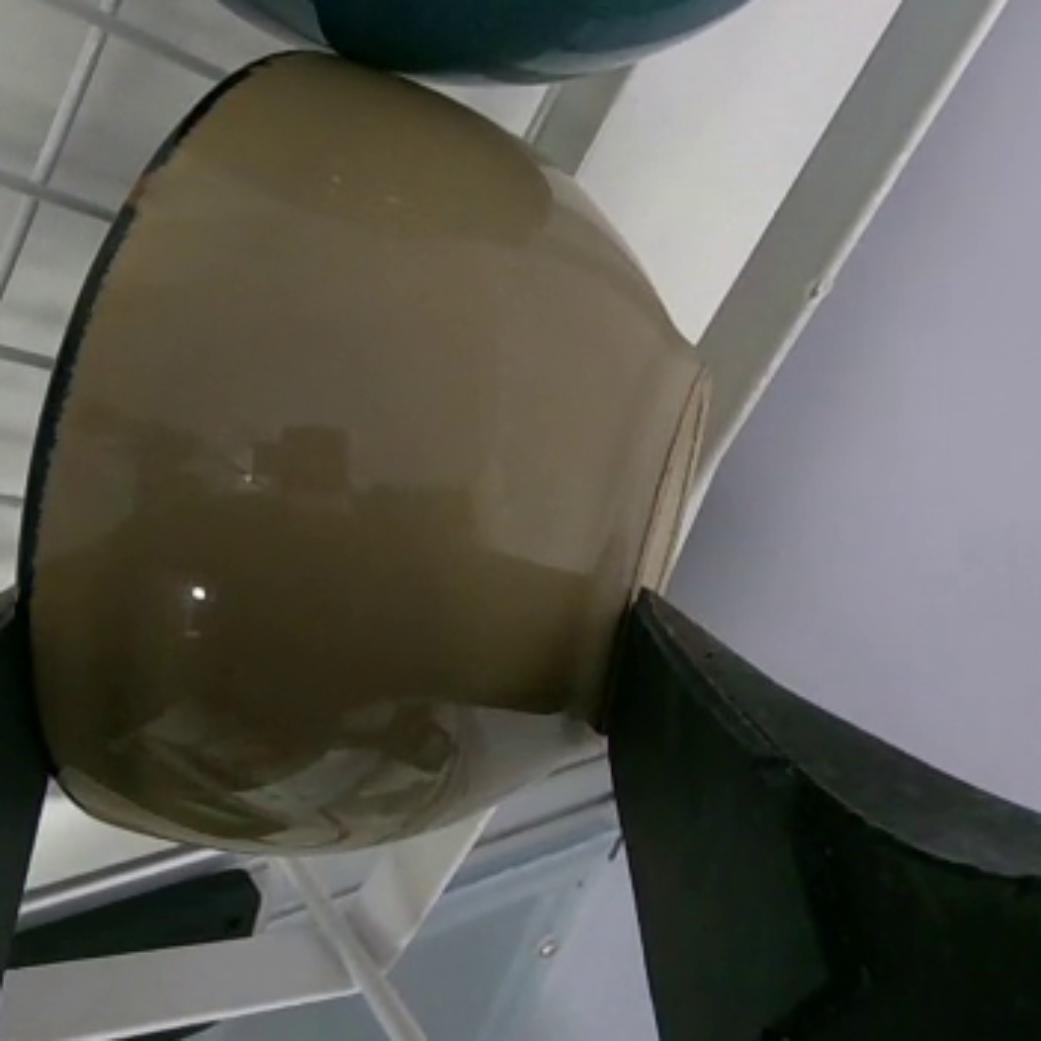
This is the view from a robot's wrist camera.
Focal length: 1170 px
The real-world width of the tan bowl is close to 3 inches.
